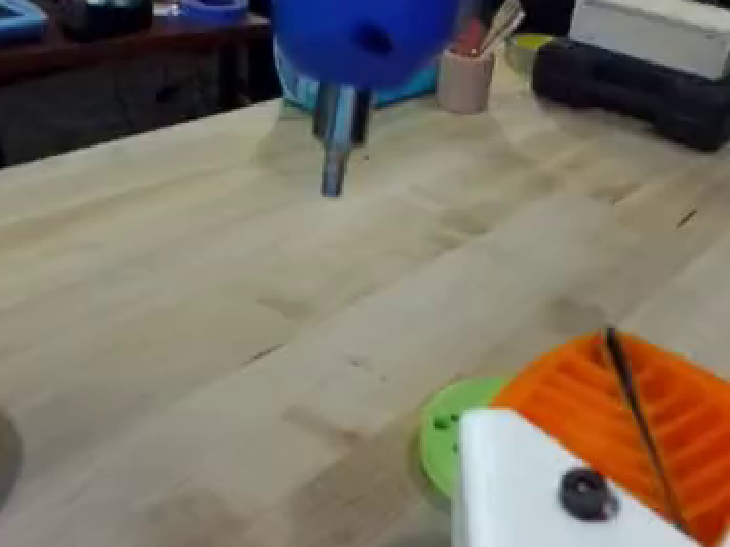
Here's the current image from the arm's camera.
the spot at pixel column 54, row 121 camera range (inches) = 95.7
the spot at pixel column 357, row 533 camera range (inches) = 13.4
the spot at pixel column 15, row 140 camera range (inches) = 90.2
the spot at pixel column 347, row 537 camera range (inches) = 13.3
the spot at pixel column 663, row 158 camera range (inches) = 29.8
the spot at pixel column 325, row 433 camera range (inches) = 15.6
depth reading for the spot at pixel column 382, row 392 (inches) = 16.7
